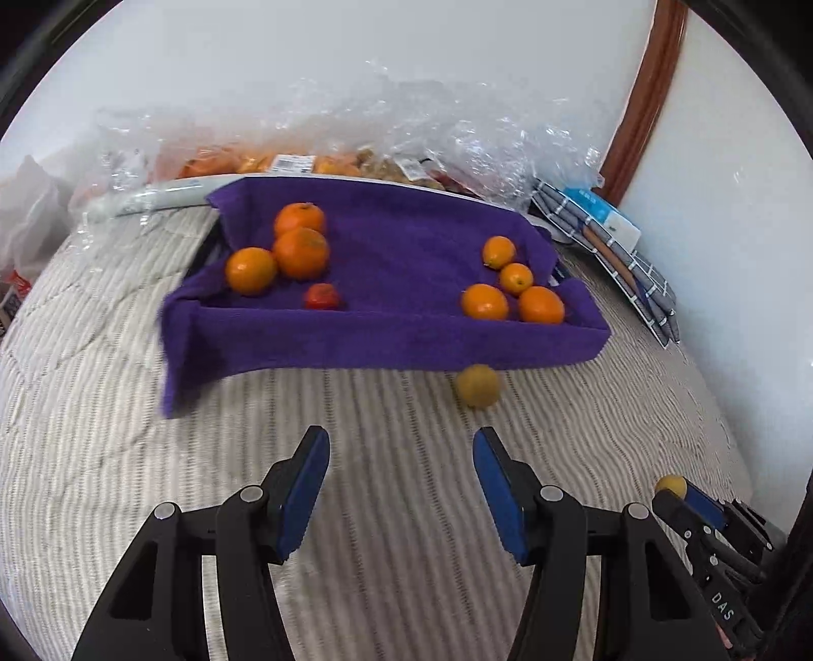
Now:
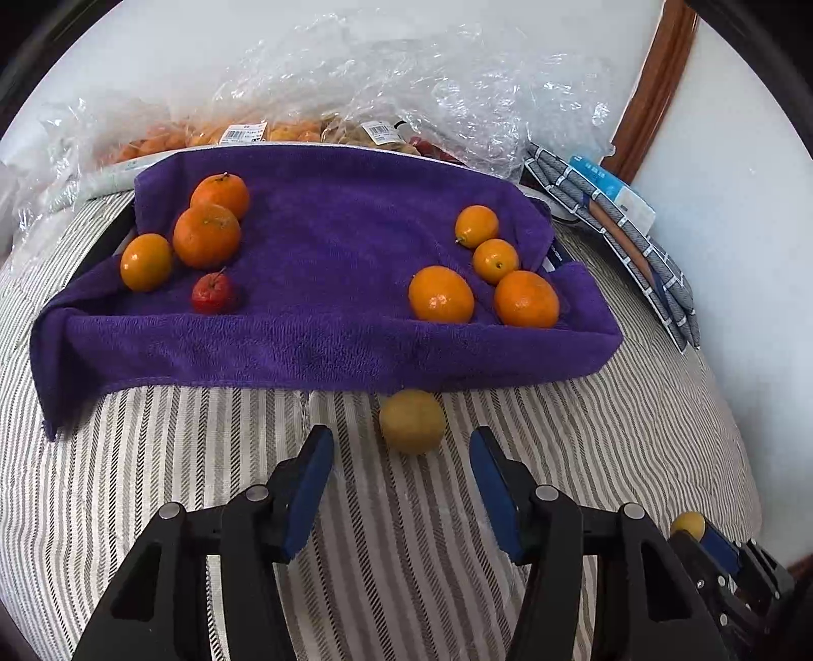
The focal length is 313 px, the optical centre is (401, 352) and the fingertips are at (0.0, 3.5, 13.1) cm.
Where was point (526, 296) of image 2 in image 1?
[541, 304]
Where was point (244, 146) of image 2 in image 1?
[304, 177]
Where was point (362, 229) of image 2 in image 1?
[413, 252]
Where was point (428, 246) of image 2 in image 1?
[465, 267]
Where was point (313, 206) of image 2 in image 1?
[373, 232]
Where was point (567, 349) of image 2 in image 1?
[571, 340]
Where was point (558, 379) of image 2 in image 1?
[565, 362]
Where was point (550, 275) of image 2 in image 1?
[556, 289]
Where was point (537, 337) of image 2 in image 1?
[550, 331]
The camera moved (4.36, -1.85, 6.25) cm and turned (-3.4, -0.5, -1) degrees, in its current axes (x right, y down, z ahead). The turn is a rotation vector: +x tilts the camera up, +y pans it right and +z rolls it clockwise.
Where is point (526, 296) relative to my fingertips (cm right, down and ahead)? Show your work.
In image 1: (541, 304)
Lens distortion: too large to triangulate
Depth ≈ 16.1 cm
Right of the camera ≈ 6.9 cm
Down from the camera ≈ -3.1 cm
Offset = (right, down, depth) − fingertips = (6.9, -3.1, 16.1) − (0.0, 3.5, 13.1) = (6.9, -6.6, 3.0) cm
Is that point where the fingertips would close? no
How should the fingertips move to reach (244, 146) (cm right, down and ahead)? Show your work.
In image 1: (304, 177)
Lens distortion: too large to triangulate
Depth ≈ 20.3 cm
Right of the camera ≈ -13.7 cm
Down from the camera ≈ -18.0 cm
Offset = (right, down, depth) − fingertips = (-13.7, -18.0, 20.3) − (0.0, 3.5, 13.1) = (-13.7, -21.5, 7.2) cm
Is that point where the fingertips would close? no
